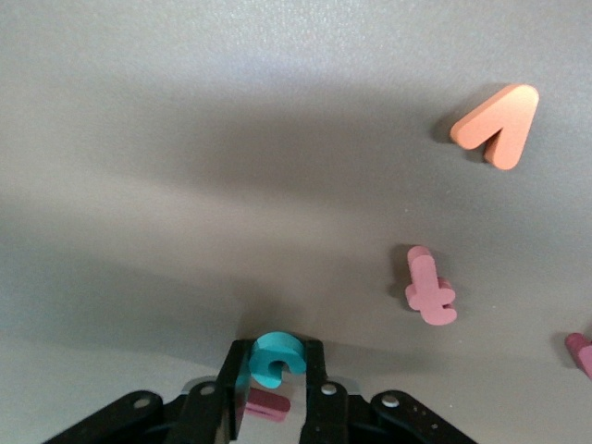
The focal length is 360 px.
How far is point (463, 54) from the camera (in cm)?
10.9
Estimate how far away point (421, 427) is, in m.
0.096
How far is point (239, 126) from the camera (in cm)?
12.0
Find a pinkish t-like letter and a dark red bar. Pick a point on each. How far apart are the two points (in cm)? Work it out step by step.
Pinkish t-like letter: at (428, 287), depth: about 13.5 cm
Dark red bar: at (268, 404), depth: about 16.6 cm
Gap across the image: about 8.7 cm
Depth gap = 16.6 - 13.5 = 3.1 cm
Total distance = sqrt(gap across the image^2 + depth gap^2) = sqrt(8.7^2 + 3.1^2) = 9.2 cm
